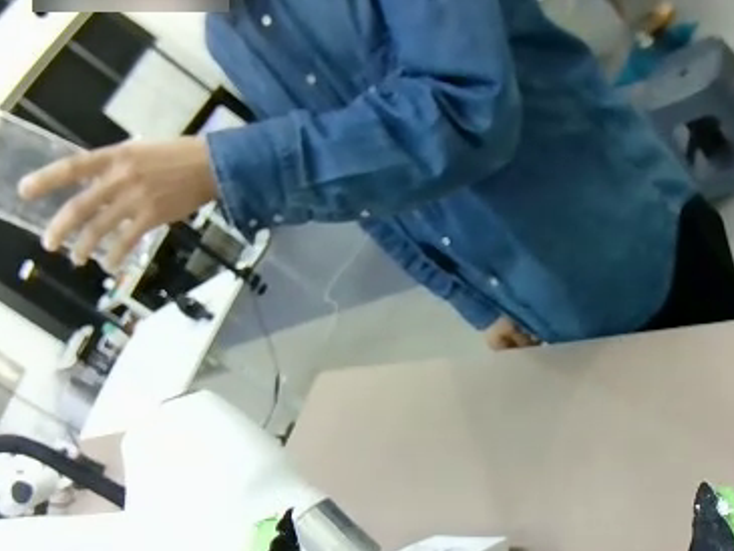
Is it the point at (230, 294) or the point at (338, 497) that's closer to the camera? The point at (338, 497)
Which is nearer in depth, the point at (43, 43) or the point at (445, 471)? The point at (445, 471)
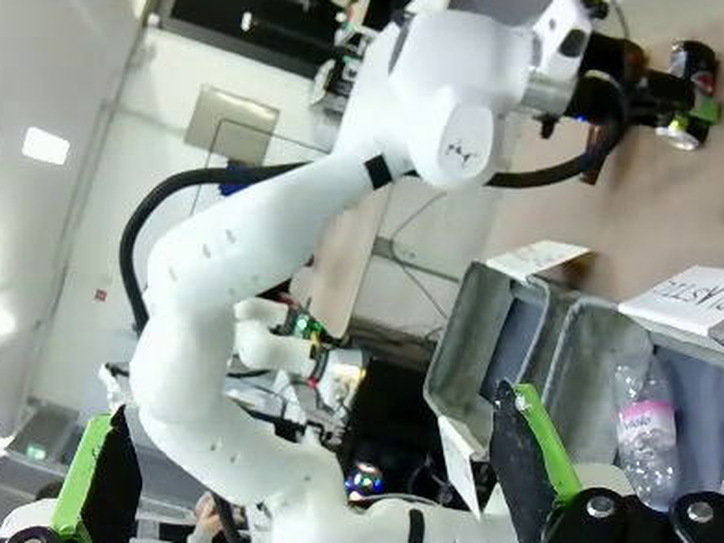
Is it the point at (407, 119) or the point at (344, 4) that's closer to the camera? The point at (407, 119)
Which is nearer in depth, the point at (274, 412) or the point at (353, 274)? The point at (353, 274)
